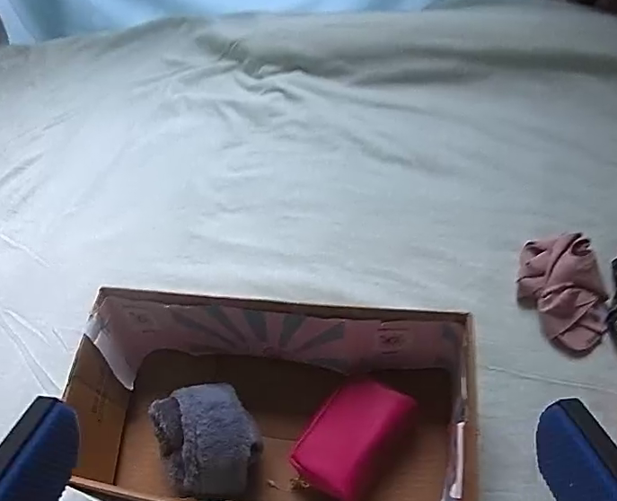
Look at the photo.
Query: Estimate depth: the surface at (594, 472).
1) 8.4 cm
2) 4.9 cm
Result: 1)
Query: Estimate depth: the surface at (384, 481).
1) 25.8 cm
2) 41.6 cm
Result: 2)
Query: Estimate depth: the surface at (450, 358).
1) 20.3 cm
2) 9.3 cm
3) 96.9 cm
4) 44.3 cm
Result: 4)
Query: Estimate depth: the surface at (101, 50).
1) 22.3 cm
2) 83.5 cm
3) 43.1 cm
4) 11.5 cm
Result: 2)
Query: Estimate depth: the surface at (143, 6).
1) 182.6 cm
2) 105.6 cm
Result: 2)
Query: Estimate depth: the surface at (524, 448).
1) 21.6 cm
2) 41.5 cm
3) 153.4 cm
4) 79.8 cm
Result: 2)
